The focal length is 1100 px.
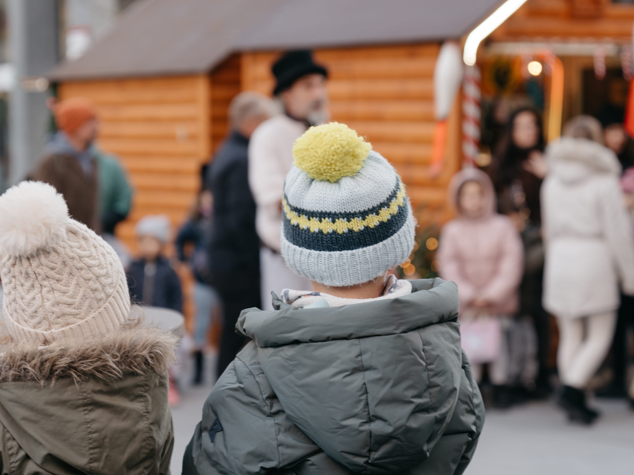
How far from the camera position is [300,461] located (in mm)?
2275

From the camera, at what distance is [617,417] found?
6665 millimetres

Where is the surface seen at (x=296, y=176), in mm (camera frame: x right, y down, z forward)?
(-44, -131, 2373)

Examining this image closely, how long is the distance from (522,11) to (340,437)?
6.79 meters

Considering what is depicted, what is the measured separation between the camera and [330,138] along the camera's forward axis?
2287 mm

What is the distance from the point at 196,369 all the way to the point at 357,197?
17.0 ft

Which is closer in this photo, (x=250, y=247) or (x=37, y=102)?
(x=250, y=247)

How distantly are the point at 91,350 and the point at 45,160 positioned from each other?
3.80 m

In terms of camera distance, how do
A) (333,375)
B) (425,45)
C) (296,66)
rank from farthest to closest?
(425,45) → (296,66) → (333,375)

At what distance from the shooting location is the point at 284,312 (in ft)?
7.28

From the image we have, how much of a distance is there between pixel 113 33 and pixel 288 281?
7613mm

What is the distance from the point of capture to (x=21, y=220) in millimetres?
2152

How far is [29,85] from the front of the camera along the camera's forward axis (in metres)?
17.3

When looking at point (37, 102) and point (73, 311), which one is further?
point (37, 102)

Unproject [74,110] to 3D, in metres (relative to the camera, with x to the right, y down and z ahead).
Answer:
(-1.32, -0.69, 5.92)

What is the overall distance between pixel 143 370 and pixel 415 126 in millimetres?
6322

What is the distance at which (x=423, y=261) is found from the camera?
7.38 meters

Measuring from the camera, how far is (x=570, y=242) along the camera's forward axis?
6.53 m

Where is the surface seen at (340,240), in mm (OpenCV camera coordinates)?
(50, 7, 2310)

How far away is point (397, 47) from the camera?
8398 millimetres

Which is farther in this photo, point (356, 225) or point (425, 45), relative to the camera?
point (425, 45)

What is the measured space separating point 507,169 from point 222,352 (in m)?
2.69

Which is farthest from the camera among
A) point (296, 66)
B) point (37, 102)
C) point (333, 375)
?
point (37, 102)
